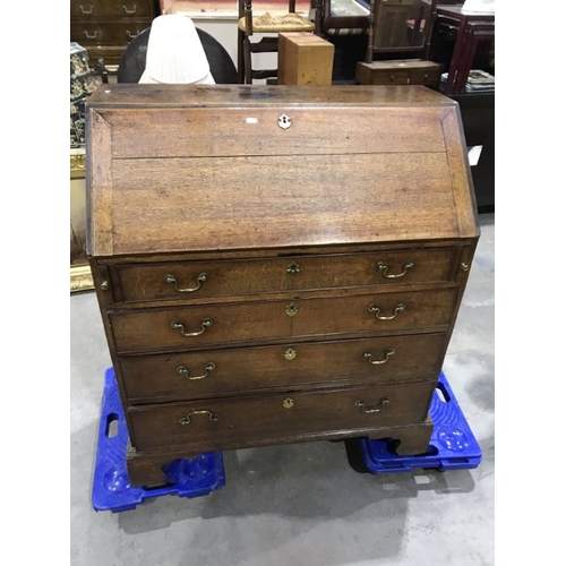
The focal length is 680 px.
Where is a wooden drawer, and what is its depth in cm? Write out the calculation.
Pixel: (280, 318)
Opposite edges: (113, 332), (453, 305)
Span in pixels = √((453 - 113)² + (332 - 305)²) = 341 px
Actual span ≈ 89.1 cm
Depth = focal length · actual span / span in pixels = 680 · 89.1 / 341 = 177.7 cm
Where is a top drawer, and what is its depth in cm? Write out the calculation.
Pixel: (282, 273)
Opposite edges: (121, 284), (449, 264)
Span in pixels = √((449 - 121)² + (284 - 264)²) = 329 px
Actual span ≈ 81.6 cm
Depth = focal length · actual span / span in pixels = 680 · 81.6 / 329 = 168.7 cm
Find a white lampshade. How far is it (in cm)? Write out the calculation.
Pixel: (176, 52)
Opposite edges: (161, 16), (187, 83)
Span in pixels = √((187 - 161)² + (83 - 16)²) = 72 px
Actual span ≈ 21.0 cm
Depth = focal length · actual span / span in pixels = 680 · 21.0 / 72 = 198.3 cm
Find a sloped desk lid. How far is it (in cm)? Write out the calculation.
Pixel: (273, 169)
Opposite edges: (89, 169), (466, 165)
Span in pixels = √((466 - 89)² + (169 - 165)²) = 377 px
Actual span ≈ 93.2 cm
Depth = focal length · actual span / span in pixels = 680 · 93.2 / 377 = 168.1 cm
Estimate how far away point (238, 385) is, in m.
1.89
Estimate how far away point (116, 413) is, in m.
2.26
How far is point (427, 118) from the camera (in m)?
1.77
